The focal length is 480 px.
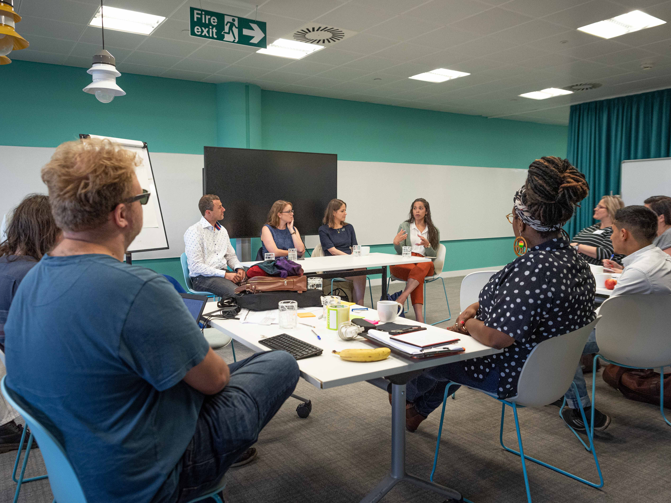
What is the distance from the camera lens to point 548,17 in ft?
13.9

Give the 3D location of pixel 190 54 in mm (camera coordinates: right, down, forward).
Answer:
(-1544, -2097, 5075)

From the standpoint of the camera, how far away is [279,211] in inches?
208

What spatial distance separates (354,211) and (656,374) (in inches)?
194

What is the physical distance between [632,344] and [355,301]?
138 inches

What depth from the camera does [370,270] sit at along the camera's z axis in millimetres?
4701

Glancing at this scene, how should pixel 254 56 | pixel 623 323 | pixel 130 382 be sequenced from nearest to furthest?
pixel 130 382, pixel 623 323, pixel 254 56

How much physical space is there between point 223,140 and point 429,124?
3776mm

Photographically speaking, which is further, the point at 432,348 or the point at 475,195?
the point at 475,195

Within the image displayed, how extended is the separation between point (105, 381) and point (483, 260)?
881 centimetres

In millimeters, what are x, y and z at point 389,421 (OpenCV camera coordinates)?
(317, 997, 2819)

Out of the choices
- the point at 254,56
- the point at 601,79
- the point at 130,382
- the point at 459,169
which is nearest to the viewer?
the point at 130,382

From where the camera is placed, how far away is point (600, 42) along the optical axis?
489 centimetres

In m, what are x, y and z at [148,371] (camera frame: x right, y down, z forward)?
(-0.43, 0.27, 1.08)

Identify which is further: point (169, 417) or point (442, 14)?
point (442, 14)

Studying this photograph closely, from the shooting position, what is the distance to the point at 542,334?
187 cm

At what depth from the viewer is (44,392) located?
3.55 feet

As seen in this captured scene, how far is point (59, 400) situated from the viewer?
1.07m

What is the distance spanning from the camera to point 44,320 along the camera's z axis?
1066 millimetres

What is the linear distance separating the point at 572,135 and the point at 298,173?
492 cm

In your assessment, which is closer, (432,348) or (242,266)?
(432,348)

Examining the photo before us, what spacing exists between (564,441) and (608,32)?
399cm

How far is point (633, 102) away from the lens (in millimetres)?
7248
